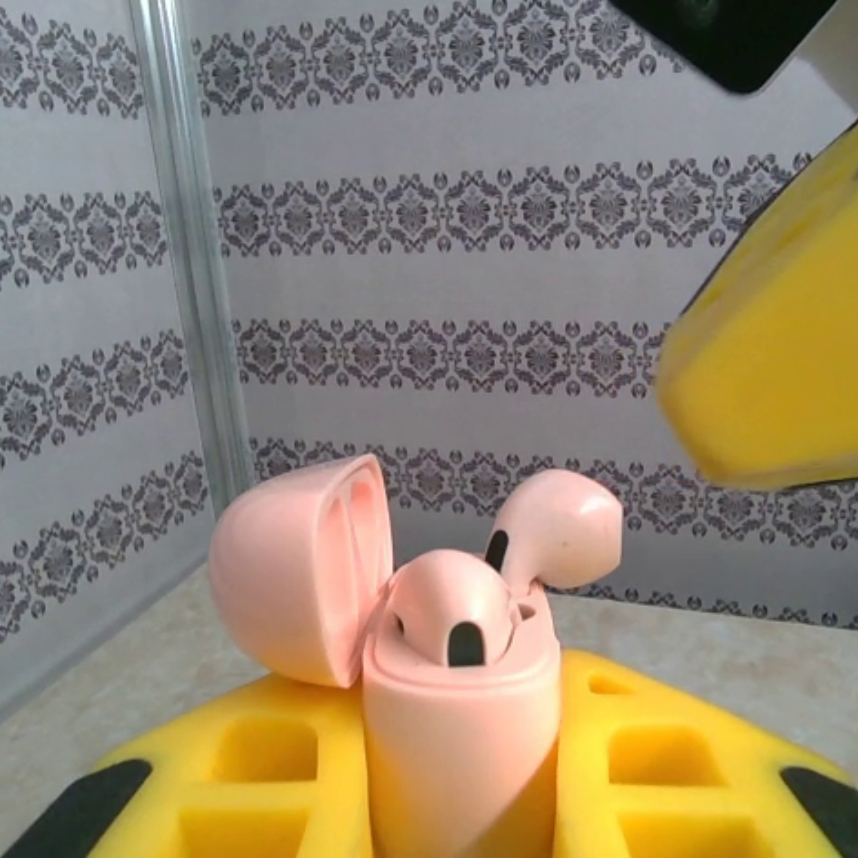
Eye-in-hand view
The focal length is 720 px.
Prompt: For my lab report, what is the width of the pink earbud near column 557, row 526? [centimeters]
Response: 1.6 cm

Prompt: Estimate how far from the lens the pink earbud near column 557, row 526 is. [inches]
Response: 3.5 in

